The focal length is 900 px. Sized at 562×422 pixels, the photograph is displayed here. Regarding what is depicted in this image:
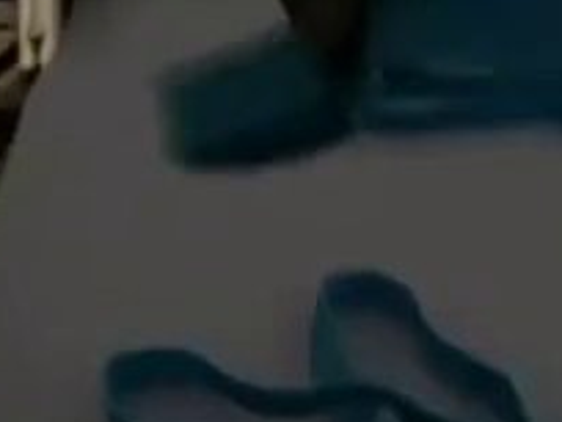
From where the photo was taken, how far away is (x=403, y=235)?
0.381 m

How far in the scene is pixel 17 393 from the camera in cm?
31.7

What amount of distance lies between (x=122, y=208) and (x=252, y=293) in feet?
0.291

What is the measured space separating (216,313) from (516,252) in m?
0.126

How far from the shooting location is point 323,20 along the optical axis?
0.133 meters

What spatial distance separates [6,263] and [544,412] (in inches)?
8.88

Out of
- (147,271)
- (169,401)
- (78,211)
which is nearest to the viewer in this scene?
(169,401)

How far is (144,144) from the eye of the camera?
1.506 feet

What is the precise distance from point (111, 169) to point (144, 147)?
0.024 meters

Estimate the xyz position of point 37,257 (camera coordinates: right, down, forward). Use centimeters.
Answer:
(-10.0, 2.0, 38.4)

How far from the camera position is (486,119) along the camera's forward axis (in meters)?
0.462

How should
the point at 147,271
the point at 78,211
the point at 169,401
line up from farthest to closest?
the point at 78,211
the point at 147,271
the point at 169,401

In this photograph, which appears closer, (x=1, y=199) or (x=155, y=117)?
(x=1, y=199)

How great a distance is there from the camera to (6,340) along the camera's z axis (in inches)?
13.41

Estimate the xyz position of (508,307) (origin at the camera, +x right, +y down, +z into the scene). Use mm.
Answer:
(88, 37, 338)

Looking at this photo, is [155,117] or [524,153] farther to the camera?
[155,117]

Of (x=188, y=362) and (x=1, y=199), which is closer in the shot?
(x=188, y=362)

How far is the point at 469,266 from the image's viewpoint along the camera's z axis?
361 mm

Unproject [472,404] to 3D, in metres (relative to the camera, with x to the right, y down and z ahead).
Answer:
(0.065, 0.065, 0.294)

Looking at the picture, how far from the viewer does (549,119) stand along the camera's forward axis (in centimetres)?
45.9

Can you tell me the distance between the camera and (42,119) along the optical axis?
484 millimetres

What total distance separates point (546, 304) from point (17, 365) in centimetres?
19.8

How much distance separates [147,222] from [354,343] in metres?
0.121
